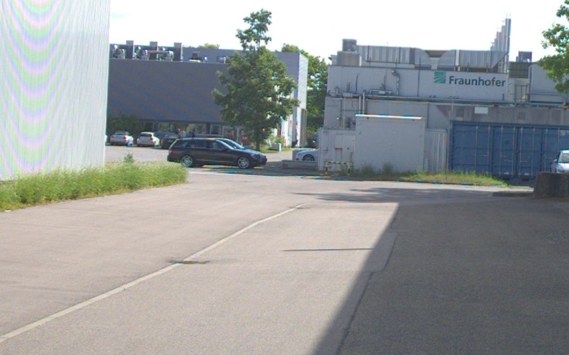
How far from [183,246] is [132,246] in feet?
3.67

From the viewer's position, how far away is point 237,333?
15.9 metres

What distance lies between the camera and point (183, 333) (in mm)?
15881

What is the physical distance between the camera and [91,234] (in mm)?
29913

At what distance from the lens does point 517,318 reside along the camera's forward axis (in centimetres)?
1757

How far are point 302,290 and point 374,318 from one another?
3.36 metres

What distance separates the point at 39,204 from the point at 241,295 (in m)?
17.6

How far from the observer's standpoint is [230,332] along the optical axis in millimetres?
16010

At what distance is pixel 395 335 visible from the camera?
15.8 meters

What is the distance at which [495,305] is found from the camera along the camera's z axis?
61.9 feet

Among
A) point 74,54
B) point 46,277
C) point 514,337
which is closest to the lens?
point 514,337

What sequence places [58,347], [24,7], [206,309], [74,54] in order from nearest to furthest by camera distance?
[58,347] → [206,309] → [24,7] → [74,54]

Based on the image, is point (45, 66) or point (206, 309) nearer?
point (206, 309)

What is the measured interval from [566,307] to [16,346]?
601cm

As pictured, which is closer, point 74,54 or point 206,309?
point 206,309

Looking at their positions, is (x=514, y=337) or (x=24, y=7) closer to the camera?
(x=514, y=337)

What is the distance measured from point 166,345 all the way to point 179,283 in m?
6.80

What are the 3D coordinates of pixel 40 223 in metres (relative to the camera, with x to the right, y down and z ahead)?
(-3.84, 0.72, 31.84)

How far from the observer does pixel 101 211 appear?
122 feet

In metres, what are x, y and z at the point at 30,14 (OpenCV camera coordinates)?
(-5.98, -3.83, 47.81)

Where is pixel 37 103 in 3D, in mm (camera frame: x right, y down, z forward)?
(-5971, -1771, 49082)

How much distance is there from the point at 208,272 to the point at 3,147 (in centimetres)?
2239

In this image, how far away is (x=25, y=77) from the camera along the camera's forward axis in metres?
47.5
